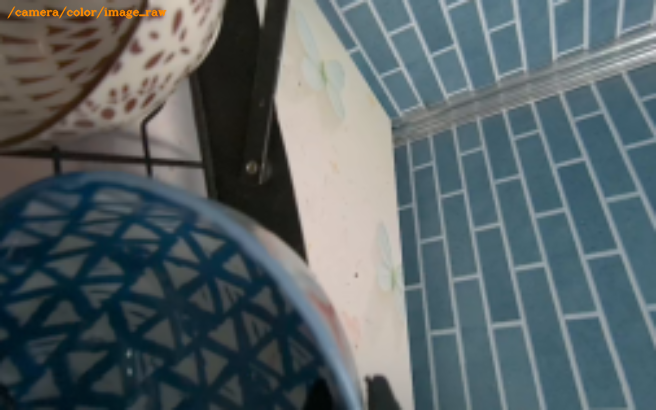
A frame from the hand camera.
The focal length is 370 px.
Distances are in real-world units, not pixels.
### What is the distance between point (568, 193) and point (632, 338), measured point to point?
17.2 cm.

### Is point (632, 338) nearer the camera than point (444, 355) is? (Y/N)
Y.

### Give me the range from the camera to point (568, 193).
48.4 cm.

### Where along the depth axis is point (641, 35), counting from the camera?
48.3 cm.

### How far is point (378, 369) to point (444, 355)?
16.6 cm.

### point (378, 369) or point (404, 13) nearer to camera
Point (378, 369).

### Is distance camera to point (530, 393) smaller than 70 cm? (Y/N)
Y.

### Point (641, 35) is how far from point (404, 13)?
32.9 cm.

